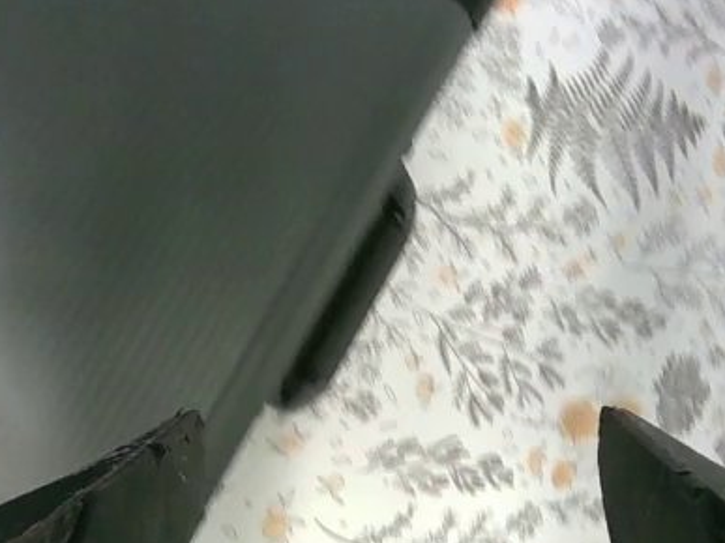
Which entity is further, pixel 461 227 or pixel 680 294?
pixel 680 294

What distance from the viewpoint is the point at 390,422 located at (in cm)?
42.3

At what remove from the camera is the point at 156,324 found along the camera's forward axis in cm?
27.2

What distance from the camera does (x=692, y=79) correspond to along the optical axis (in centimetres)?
50.8

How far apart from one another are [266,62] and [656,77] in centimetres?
31.9

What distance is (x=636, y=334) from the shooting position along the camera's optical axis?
1.635 ft

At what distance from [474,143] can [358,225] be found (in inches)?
6.32

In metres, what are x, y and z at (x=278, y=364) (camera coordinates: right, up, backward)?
(-0.033, -0.037, -0.295)

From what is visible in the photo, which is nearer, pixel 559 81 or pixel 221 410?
pixel 221 410

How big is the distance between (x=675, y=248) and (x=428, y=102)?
0.913 ft

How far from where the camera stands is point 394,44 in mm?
306

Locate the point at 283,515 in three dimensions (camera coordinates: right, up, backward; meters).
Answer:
(-0.043, -0.135, -0.400)

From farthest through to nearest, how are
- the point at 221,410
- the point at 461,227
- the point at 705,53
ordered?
the point at 705,53 > the point at 461,227 > the point at 221,410

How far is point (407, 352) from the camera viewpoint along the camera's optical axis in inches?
16.79

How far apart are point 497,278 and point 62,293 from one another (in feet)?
0.874

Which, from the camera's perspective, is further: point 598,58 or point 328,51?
point 598,58

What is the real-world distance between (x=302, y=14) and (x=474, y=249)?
0.197 m

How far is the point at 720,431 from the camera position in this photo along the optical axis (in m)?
0.539

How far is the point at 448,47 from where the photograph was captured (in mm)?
318

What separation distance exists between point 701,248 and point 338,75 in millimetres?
344

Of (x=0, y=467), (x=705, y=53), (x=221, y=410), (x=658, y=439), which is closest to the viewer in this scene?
(x=658, y=439)

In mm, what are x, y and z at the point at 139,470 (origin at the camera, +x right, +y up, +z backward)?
(-34, -31, -112)

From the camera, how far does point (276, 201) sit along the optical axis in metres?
0.288
